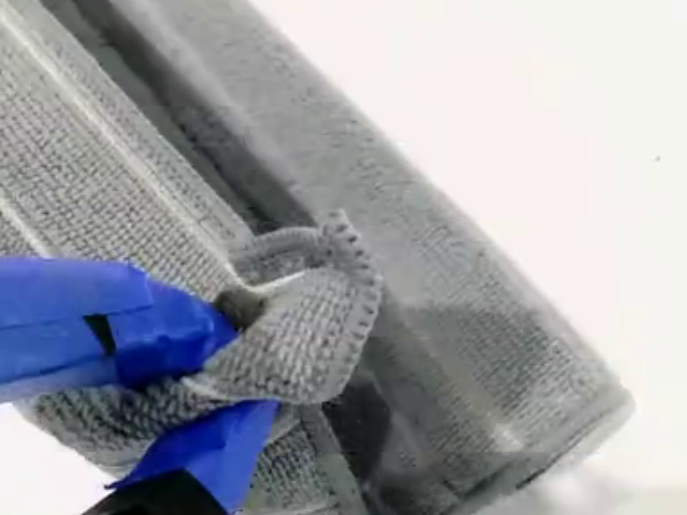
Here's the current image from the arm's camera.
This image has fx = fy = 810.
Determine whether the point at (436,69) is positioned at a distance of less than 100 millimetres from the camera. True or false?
false

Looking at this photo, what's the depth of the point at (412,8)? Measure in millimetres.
199 millimetres

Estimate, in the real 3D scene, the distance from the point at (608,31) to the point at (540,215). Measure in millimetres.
42 millimetres

